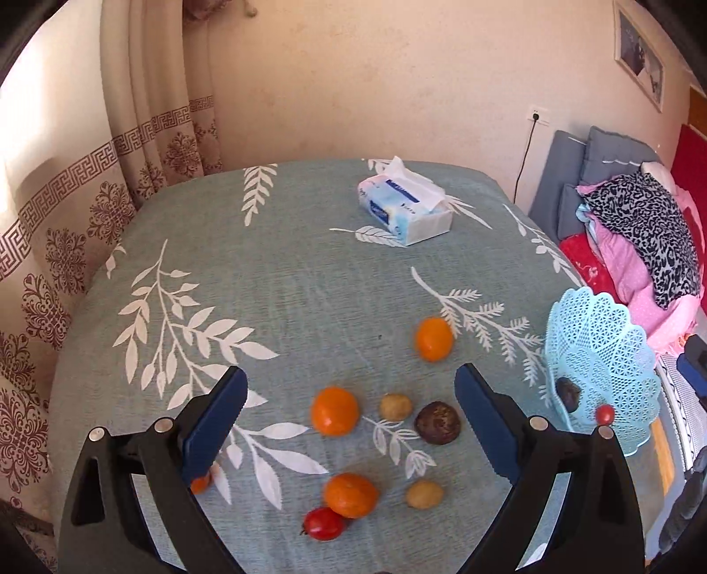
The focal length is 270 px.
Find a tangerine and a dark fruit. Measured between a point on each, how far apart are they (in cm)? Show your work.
Tangerine: at (433, 337), depth ≈ 24.4 cm
Dark fruit: at (438, 425), depth ≈ 19.6 cm
Gap in the image plane ≈ 6.7 cm
Depth gap = 24.4 - 19.6 = 4.8 cm
Distance = sqrt(gap in the image plane^2 + depth gap^2) = sqrt(6.7^2 + 4.8^2) = 8.2 cm
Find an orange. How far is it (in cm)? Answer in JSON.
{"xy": [349, 495], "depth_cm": 14.8}
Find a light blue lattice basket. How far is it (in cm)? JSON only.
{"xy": [580, 357], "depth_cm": 24.7}
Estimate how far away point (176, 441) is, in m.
0.060
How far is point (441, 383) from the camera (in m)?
0.242
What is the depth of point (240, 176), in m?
0.455
